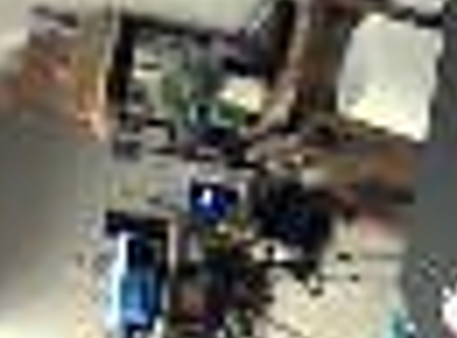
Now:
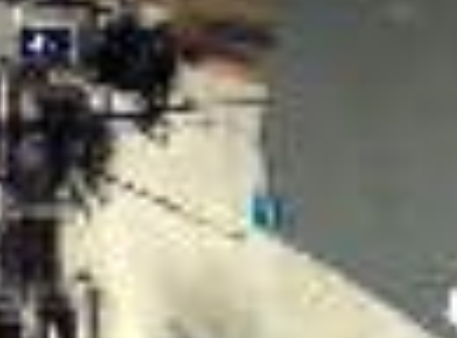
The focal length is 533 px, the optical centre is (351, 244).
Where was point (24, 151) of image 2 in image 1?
[186, 291]
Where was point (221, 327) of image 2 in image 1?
out of view
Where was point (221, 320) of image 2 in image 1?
out of view
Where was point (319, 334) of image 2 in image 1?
out of view
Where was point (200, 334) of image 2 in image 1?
out of view
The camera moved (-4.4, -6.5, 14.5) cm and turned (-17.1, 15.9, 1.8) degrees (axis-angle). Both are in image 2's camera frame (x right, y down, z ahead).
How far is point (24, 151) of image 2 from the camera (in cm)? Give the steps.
Same point in image 1: (186, 291)
Lens distortion: too large to triangulate
Depth ≈ 383.6 cm
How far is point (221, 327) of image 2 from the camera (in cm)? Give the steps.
Same point in image 1: out of view, so can't triangulate
Depth ≈ 249.3 cm
